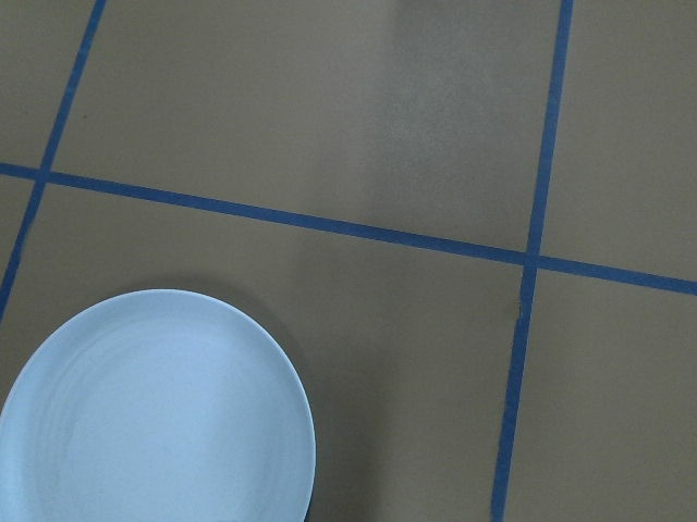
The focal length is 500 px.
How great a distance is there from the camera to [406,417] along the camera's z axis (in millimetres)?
370

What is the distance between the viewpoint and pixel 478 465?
36.1 centimetres

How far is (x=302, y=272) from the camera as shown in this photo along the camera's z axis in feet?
1.297

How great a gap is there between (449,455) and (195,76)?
0.369 metres

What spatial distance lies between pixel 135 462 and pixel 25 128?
0.297 metres

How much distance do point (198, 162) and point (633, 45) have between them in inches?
14.64

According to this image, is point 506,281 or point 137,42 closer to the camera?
point 506,281

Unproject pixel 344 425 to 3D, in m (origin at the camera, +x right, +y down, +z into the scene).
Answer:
(-0.004, 0.123, 0.372)

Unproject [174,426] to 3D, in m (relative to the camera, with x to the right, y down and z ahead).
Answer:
(-0.131, 0.125, 0.376)

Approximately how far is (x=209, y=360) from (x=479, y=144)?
0.272 m

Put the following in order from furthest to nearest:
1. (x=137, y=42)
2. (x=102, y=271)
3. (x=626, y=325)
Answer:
(x=137, y=42) → (x=102, y=271) → (x=626, y=325)

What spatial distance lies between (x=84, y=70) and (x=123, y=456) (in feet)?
1.073

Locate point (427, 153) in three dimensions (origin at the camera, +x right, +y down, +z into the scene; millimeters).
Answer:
(63, -85, 406)

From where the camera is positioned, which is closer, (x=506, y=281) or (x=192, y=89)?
(x=506, y=281)

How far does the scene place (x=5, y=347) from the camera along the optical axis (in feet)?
1.309

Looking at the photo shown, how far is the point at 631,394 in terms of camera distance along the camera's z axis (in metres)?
0.363

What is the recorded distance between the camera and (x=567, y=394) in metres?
0.366

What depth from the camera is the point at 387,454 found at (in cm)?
36.7

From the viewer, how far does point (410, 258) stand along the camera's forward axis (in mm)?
391

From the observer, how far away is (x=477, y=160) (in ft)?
1.322

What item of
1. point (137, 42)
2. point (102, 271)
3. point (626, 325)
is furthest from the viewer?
point (137, 42)

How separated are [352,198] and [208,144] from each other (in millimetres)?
130

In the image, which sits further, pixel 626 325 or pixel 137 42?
pixel 137 42
